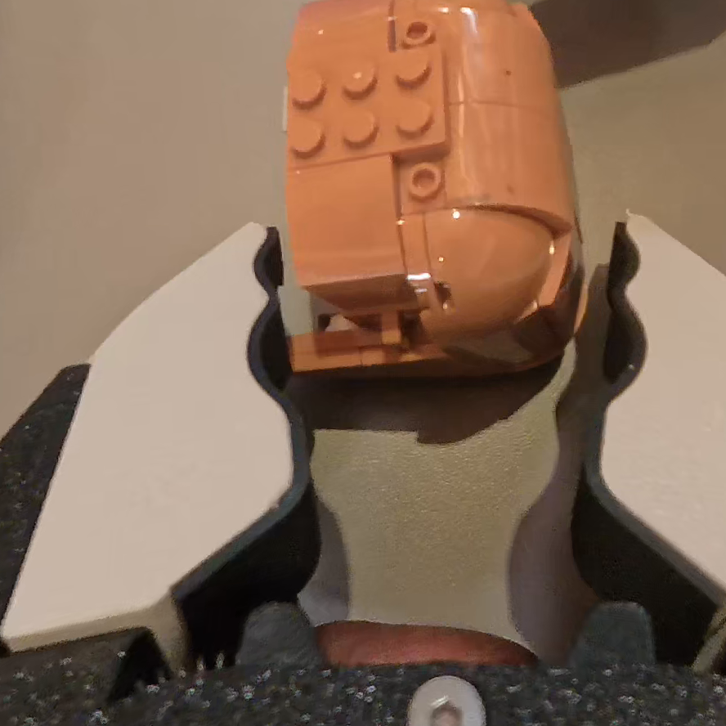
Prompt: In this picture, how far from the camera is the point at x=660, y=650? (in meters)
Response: 0.072

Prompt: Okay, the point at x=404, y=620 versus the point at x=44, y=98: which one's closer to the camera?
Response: point at x=404, y=620

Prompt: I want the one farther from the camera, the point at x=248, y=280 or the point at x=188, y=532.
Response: point at x=248, y=280

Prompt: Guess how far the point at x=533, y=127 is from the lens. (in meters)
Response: 0.092

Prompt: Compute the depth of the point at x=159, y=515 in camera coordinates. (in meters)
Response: 0.076

